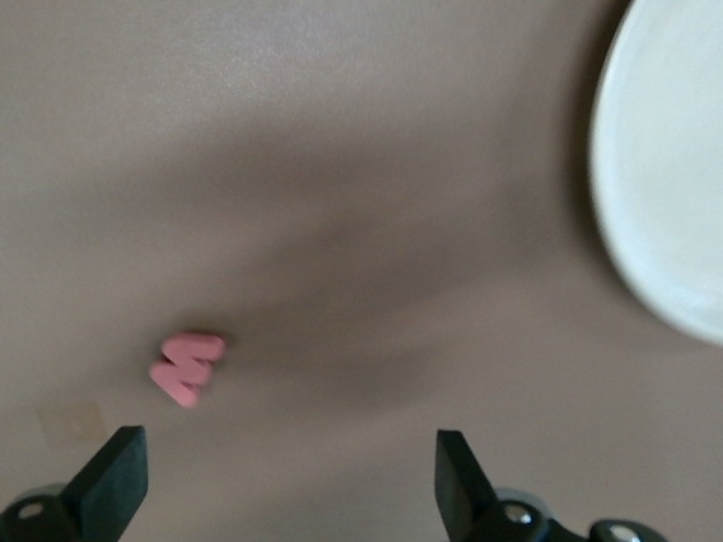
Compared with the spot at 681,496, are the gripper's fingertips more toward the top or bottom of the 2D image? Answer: Top.
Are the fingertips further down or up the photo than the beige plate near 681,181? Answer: Down.
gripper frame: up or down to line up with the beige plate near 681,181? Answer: Up.
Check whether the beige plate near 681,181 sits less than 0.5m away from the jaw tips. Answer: Yes.
